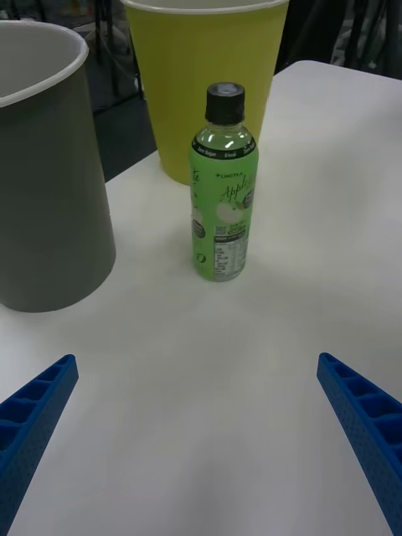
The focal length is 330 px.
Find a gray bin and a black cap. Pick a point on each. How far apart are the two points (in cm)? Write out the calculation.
Gray bin: at (56, 233), depth ≈ 30.0 cm
Black cap: at (222, 103), depth ≈ 24.7 cm
Gap in the image plane ≈ 17.4 cm
Depth gap = 30.0 - 24.7 = 5.3 cm
Straight-line distance = sqrt(gap in the image plane^2 + depth gap^2) = sqrt(17.4^2 + 5.3^2) = 18.2 cm
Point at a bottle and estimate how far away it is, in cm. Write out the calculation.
Pixel: (224, 162)
Edges: (190, 182), (255, 182)
Apparent size = 255 - 190 = 65 px
Physical size ≈ 5.8 cm
Distance from the camera = focal length * physical size / apparent size = 330 * 5.8 / 65 = 29.4 cm
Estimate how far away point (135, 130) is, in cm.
206.6
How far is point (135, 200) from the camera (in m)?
0.49
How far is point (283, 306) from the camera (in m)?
0.37
